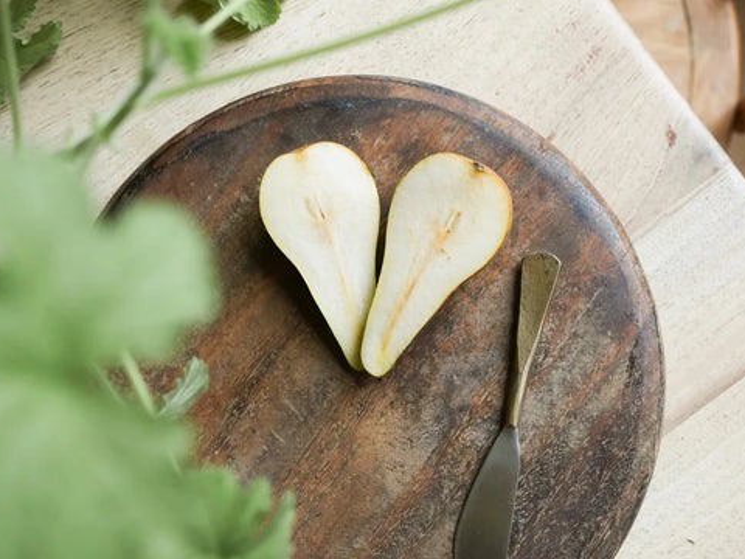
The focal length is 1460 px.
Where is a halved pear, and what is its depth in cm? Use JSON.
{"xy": [328, 232], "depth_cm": 62.8}
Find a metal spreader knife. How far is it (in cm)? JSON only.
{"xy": [505, 452], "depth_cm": 64.4}
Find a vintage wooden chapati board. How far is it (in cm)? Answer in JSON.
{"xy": [427, 399], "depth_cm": 64.6}
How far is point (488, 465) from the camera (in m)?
0.643
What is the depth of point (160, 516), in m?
0.411
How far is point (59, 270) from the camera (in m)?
0.416
